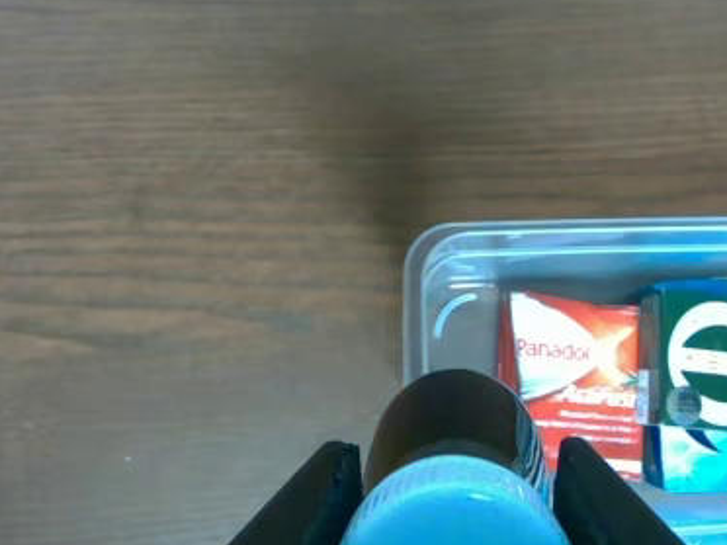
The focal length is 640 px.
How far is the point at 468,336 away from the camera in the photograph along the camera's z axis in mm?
335

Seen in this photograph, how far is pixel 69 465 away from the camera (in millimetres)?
331

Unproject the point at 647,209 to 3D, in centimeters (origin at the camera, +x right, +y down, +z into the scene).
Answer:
(16.3, -3.6, 34.6)

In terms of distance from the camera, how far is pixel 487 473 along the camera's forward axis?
0.258ft

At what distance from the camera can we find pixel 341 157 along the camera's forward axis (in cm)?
35.5

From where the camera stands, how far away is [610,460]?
286mm

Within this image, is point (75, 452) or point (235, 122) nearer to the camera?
point (75, 452)

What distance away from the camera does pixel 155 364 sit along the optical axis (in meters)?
0.339

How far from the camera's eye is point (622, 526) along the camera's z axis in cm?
6.5

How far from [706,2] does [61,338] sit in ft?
1.372

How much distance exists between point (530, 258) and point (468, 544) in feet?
0.783

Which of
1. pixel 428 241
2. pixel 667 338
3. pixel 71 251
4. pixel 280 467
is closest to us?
pixel 428 241

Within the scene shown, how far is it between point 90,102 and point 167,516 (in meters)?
0.222

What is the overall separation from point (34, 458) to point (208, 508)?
0.289 feet

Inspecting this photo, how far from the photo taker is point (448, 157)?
0.354 m

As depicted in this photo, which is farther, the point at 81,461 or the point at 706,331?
the point at 81,461

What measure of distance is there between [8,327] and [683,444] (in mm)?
341

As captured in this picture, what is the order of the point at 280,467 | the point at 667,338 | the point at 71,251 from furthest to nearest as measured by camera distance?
the point at 71,251
the point at 280,467
the point at 667,338

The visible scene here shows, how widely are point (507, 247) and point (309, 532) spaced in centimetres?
19.2

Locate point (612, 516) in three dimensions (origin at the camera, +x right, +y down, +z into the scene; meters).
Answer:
(0.027, 0.027, 0.067)

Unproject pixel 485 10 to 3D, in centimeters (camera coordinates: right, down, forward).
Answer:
(7.3, -15.7, 36.8)

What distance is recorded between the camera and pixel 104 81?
366mm

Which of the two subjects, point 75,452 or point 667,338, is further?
point 75,452
